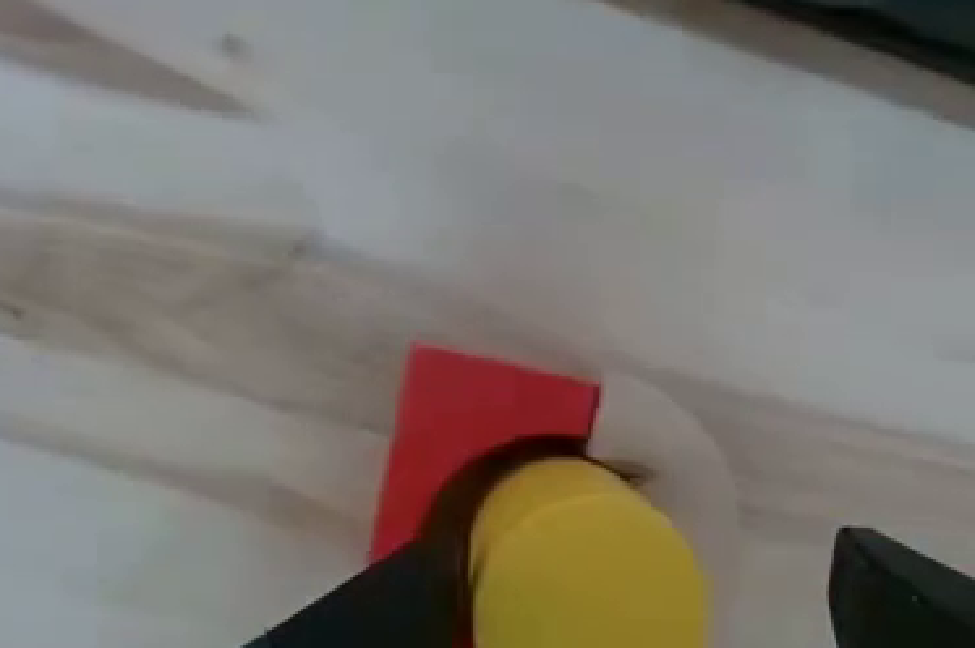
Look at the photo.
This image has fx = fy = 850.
### lateral/vertical alignment correction for the red brick seen at (x=466, y=474)
(A) 26mm left, then 1mm up (B) 26mm right, then 1mm up
(A)

### What distance is the yellow cylinder seen at (x=584, y=591) from the robot's fingertips?
11mm

### Project the fingertip-to-red brick seen at (x=466, y=474) vector onto the approach axis: how long is it?
26mm

